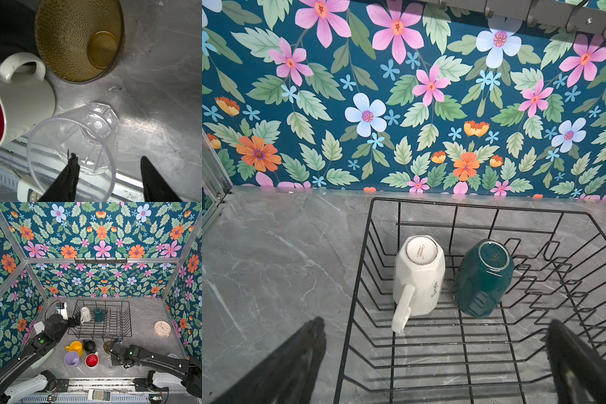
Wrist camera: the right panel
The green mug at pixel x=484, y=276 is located 23.6cm from the end effector's fingertips.
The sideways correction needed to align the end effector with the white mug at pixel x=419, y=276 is 1.9cm to the left.
